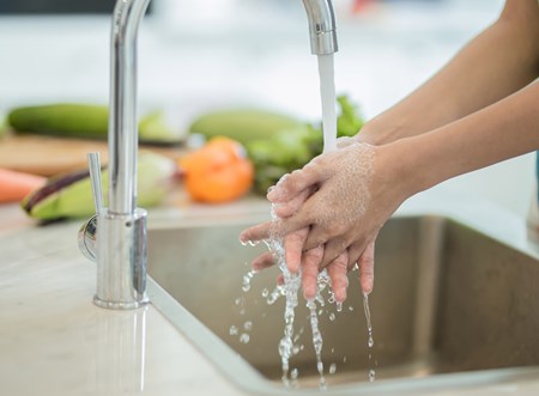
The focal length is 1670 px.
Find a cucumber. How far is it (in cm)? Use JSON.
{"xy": [83, 122], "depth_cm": 230.1}
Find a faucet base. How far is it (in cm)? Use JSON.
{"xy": [121, 260], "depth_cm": 148.2}
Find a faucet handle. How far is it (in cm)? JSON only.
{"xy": [98, 203], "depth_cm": 149.9}
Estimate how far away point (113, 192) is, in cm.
146.7
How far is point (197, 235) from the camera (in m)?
1.818
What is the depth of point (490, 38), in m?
1.770
